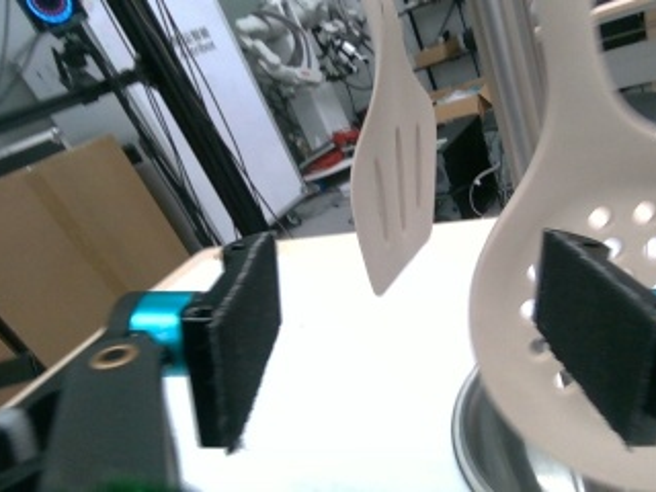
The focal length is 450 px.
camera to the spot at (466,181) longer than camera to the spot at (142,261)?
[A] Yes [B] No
B

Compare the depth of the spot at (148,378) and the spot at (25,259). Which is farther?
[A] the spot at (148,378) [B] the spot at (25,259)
B

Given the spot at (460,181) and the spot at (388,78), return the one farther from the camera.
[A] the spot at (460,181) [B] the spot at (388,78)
A

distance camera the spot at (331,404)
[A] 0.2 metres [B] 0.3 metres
B

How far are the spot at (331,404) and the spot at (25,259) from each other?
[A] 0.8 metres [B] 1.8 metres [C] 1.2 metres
B

